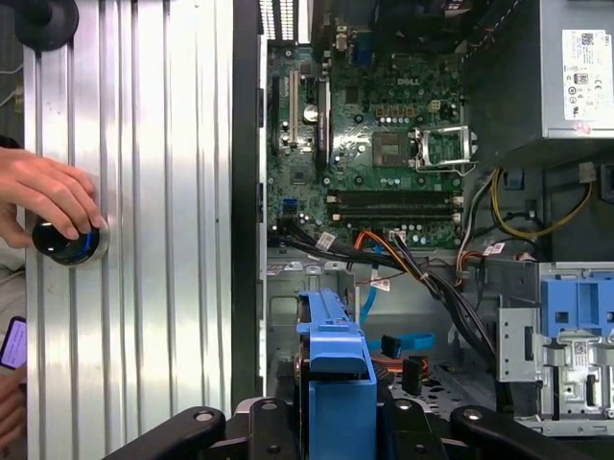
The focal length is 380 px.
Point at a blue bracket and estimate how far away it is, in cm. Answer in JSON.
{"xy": [342, 402], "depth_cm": 11.8}
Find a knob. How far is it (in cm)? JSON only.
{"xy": [64, 251], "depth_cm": 41.7}
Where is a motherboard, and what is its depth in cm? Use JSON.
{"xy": [369, 143], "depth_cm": 45.6}
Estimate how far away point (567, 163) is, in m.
0.41
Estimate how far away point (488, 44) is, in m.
0.40
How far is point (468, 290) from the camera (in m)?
0.42
